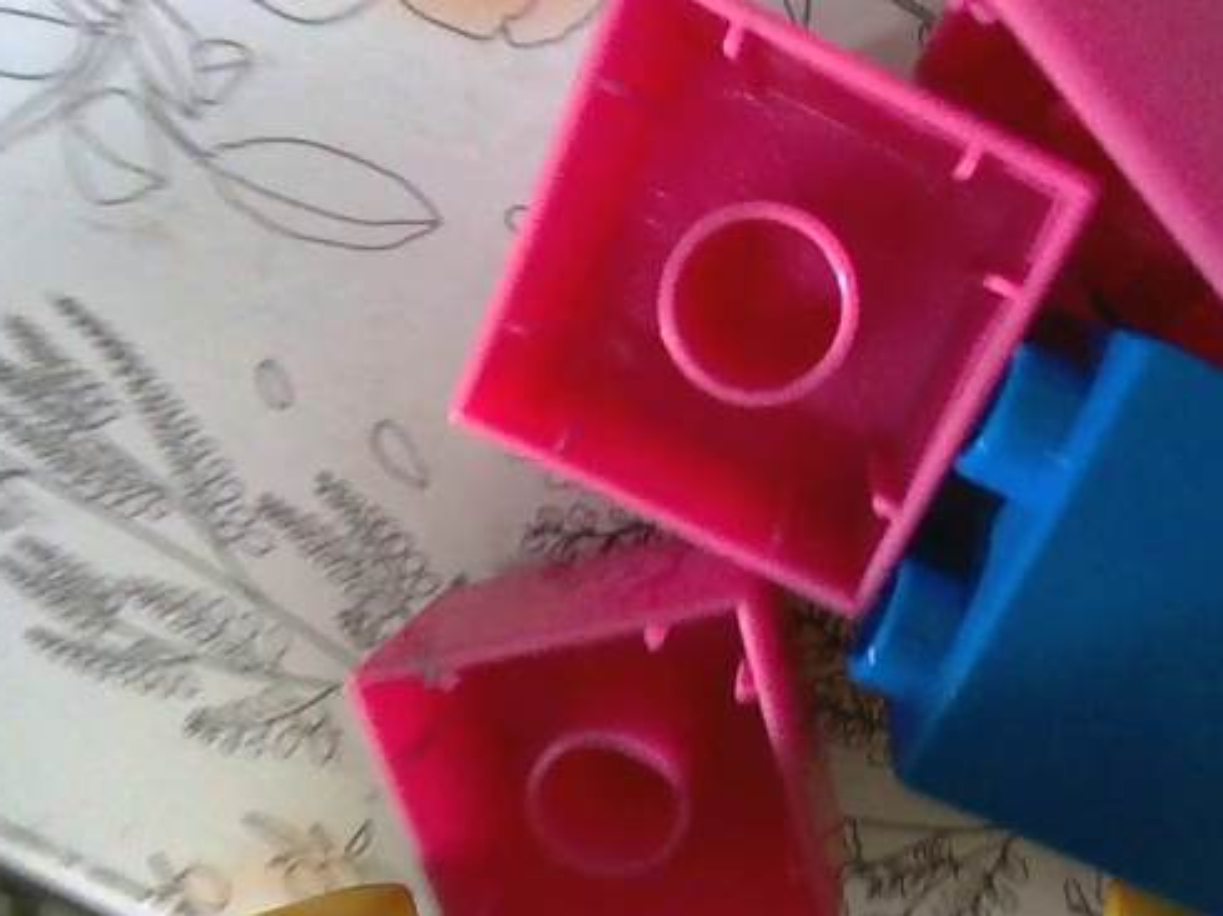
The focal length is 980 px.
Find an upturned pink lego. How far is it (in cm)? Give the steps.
Pixel: (607, 797)
Opposite edges: (406, 817), (804, 731)
Span in the image = sqrt((804 - 406)^2 + (817 - 731)^2) = 407 px
Actual span: about 3.3 cm
Depth = focal length * actual span / span in the image = 980 * 3.3 / 407 = 7.9 cm
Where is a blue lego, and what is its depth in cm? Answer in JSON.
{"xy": [1219, 635], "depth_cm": 5.9}
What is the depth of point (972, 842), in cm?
9.9
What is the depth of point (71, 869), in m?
0.109
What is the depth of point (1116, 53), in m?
0.050
